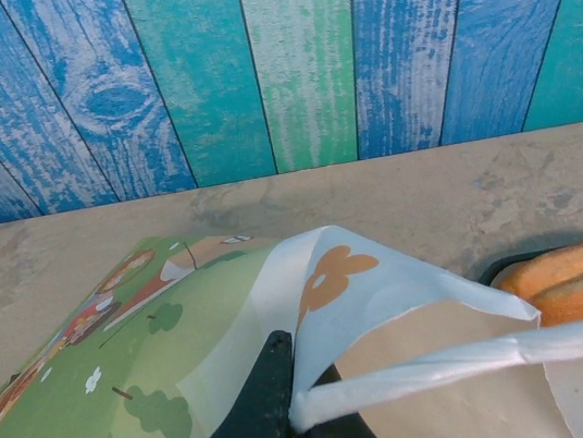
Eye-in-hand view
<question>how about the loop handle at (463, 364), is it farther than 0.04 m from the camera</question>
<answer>Yep</answer>
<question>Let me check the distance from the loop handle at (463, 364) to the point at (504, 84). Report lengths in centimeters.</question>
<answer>43.9 cm</answer>
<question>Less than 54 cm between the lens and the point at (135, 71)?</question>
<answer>Yep</answer>
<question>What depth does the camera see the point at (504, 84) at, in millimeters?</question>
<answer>434 mm</answer>
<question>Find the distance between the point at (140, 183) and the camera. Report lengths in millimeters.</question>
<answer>485 mm</answer>
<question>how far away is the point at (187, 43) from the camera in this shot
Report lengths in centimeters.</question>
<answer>37.4 cm</answer>
